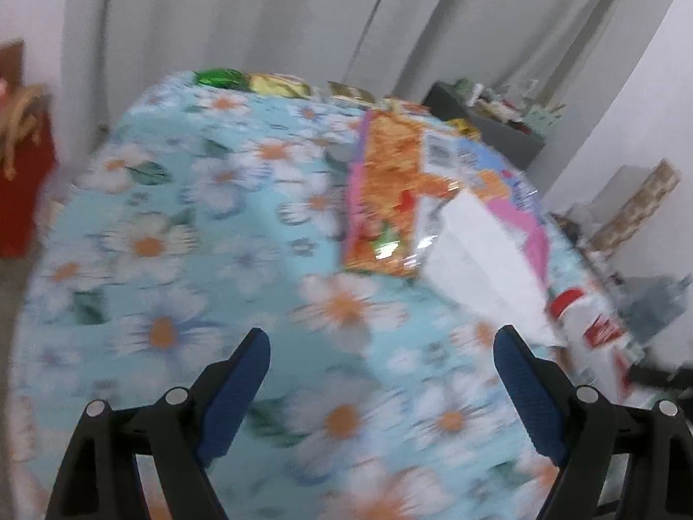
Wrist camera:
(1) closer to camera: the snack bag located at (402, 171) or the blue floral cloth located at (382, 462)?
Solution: the blue floral cloth
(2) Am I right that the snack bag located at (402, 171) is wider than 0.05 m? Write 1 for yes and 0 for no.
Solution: 1
